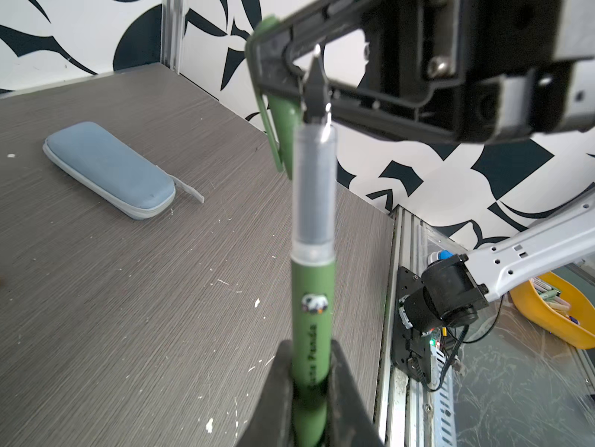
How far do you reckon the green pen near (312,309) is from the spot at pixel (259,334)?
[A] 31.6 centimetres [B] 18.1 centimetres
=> [A] 31.6 centimetres
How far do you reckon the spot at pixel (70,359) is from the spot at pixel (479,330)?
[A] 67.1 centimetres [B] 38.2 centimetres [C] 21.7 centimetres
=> [A] 67.1 centimetres
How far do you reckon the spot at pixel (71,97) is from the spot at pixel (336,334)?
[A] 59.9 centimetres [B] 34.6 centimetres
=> [A] 59.9 centimetres
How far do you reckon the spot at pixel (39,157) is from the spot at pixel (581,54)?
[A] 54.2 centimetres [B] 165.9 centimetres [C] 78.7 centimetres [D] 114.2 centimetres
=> [A] 54.2 centimetres
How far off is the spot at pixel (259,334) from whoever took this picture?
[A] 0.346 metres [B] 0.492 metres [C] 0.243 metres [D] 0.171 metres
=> [A] 0.346 metres
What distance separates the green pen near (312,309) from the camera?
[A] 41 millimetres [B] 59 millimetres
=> [B] 59 millimetres
